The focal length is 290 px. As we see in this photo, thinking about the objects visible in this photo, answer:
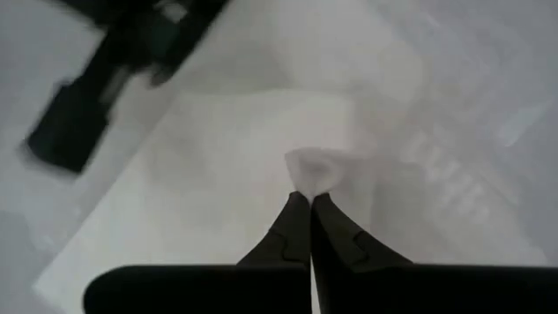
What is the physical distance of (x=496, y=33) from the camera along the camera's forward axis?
0.173 meters

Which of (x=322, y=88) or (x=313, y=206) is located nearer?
(x=313, y=206)

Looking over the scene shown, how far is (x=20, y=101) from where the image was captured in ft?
0.753

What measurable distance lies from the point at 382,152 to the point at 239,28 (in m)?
0.128

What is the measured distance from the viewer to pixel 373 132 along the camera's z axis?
0.187m

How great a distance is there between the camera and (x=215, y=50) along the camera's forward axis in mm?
202

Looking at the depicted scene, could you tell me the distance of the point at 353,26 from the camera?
18.7 centimetres

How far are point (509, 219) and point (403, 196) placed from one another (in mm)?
65

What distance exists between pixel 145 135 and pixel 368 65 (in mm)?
165

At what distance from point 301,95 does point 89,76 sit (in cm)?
12.0

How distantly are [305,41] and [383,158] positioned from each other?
0.308 ft

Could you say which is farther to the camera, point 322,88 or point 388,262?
point 322,88

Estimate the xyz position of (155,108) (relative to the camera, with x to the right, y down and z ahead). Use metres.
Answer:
(-0.091, -0.036, 0.212)

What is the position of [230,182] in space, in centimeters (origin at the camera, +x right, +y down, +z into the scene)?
(-3.4, 1.8, 20.4)

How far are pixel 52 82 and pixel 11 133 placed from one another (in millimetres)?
57

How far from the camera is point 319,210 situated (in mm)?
87

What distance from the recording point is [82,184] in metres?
0.225

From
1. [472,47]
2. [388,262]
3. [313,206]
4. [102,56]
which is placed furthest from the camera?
[472,47]

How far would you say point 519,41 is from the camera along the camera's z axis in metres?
0.171

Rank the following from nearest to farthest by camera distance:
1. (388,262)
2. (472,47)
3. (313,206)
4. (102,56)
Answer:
(388,262)
(313,206)
(102,56)
(472,47)

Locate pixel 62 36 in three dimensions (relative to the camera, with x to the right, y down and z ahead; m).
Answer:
(-0.167, -0.093, 0.221)

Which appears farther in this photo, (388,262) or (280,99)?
(280,99)

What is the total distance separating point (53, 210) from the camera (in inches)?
9.06
